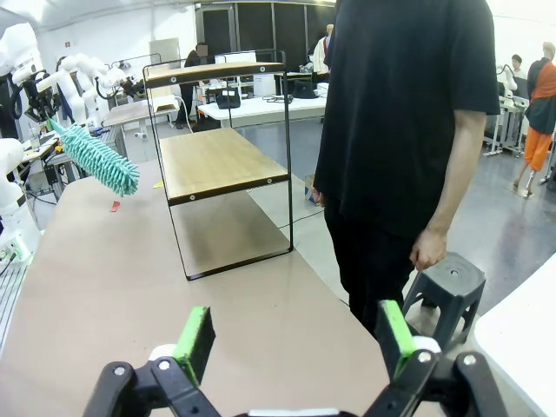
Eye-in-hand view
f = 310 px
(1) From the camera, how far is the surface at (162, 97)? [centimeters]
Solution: ~229.8 centimeters.
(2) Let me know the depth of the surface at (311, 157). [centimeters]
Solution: ~351.4 centimeters.
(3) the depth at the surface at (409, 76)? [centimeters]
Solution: ~49.1 centimeters.
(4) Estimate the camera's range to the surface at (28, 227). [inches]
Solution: ~32.1 inches.
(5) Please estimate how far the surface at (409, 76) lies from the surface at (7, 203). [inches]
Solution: ~45.3 inches.
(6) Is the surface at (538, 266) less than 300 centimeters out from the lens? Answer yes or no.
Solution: Yes.
